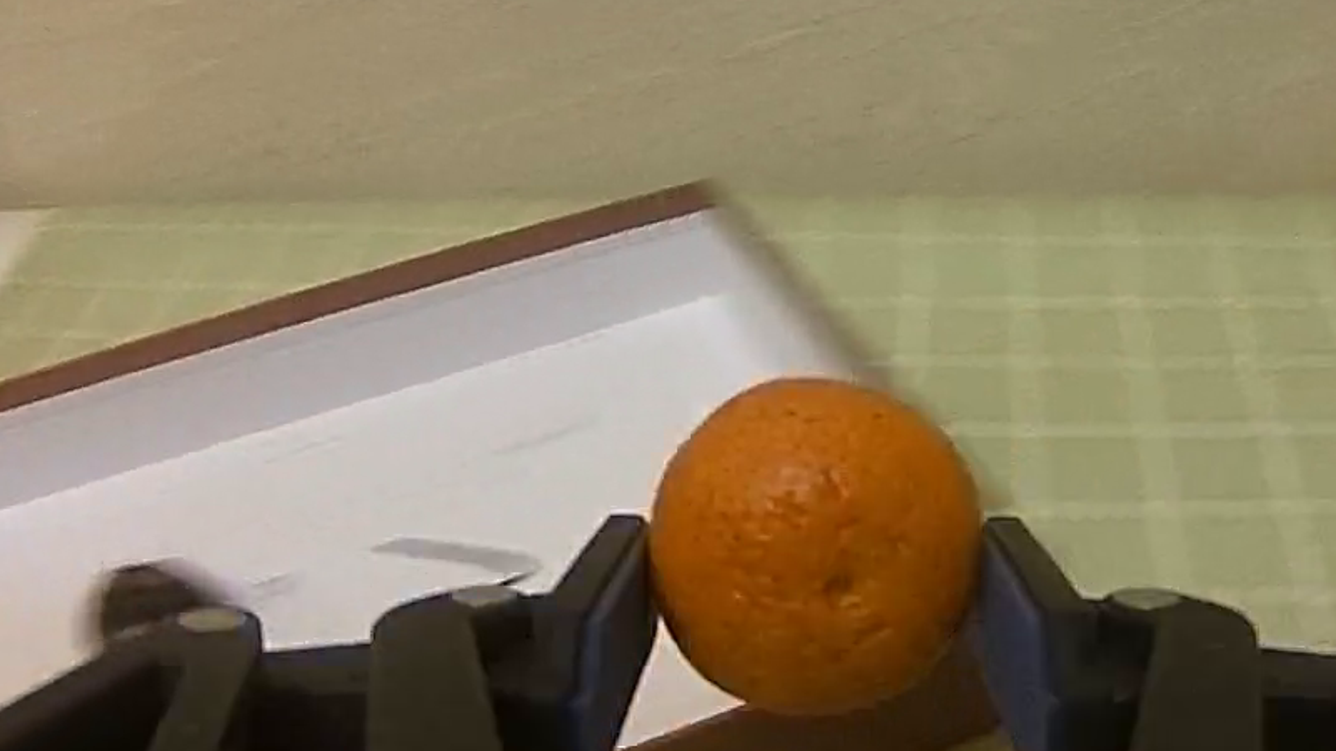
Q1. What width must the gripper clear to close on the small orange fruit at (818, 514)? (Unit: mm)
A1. ~37 mm.

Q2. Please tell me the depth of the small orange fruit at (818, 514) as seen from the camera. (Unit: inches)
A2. ~5.2 in.

